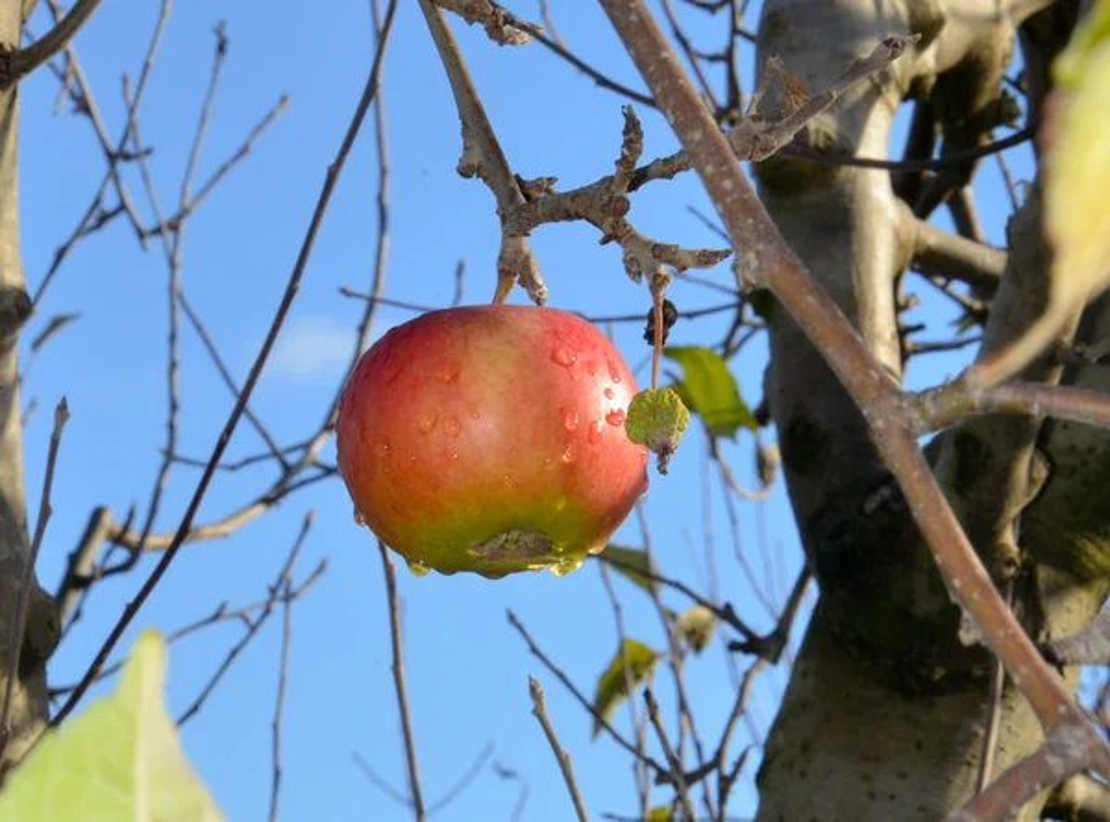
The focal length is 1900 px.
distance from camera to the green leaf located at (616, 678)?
0.826 m.

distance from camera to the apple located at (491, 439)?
0.476 m.

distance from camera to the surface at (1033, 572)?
0.624 m.

